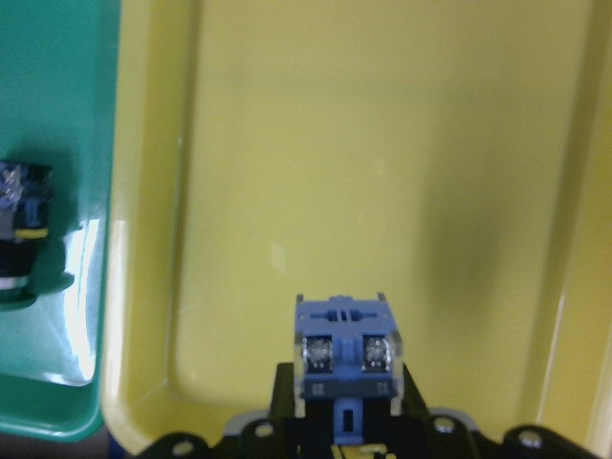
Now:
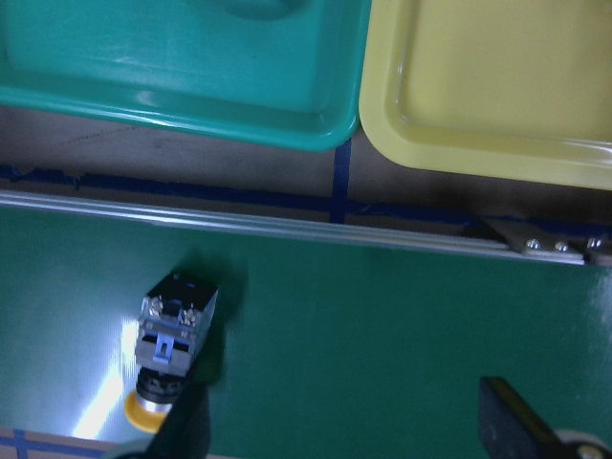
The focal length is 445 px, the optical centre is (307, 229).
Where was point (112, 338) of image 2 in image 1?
out of view
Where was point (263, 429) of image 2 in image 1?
out of view
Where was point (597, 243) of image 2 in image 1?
out of view
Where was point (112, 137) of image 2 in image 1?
out of view
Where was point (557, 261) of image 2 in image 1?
out of view
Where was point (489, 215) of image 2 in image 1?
out of view
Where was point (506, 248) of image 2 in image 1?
out of view
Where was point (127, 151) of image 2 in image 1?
out of view
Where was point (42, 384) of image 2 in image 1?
out of view
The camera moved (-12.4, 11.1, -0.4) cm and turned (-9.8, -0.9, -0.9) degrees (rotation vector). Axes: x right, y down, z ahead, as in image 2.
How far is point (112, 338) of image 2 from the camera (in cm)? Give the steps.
In image 1: out of view, so can't triangulate
Depth ≈ 25.2 cm
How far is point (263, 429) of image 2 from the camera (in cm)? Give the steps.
In image 1: out of view, so can't triangulate
Depth ≈ 26.2 cm
